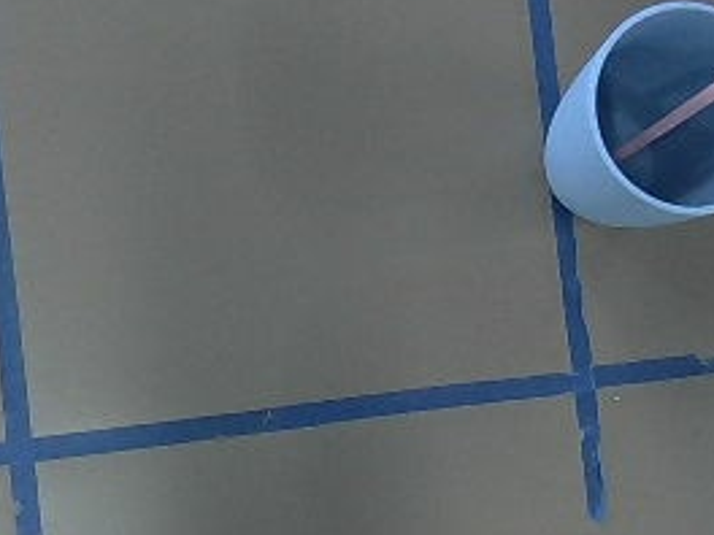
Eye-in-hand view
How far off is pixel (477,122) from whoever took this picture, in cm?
approx. 56.1 centimetres
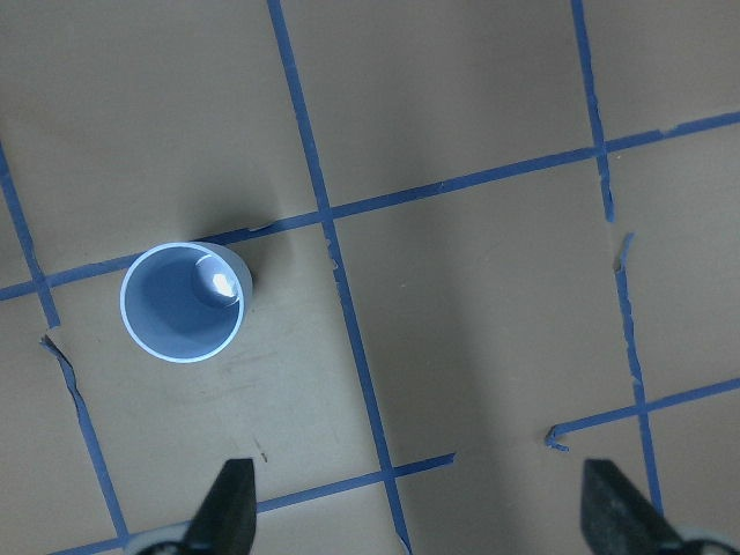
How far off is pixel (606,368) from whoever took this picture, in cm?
approx. 48.8 centimetres
